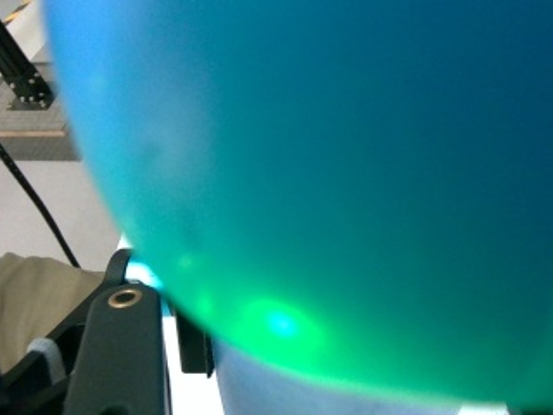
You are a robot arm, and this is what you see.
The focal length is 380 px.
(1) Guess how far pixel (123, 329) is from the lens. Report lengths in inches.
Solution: I'd say 2.5 inches.
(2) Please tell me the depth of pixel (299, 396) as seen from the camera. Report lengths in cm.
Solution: 8.2 centimeters, roughly.
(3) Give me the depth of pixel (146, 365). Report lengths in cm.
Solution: It's 5.6 centimeters away.
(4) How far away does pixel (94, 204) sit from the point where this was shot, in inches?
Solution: Its depth is about 47.9 inches.
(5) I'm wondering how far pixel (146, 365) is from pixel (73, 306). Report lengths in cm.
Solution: My estimate is 39.1 centimeters.
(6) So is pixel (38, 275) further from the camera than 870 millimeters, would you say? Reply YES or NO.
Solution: NO
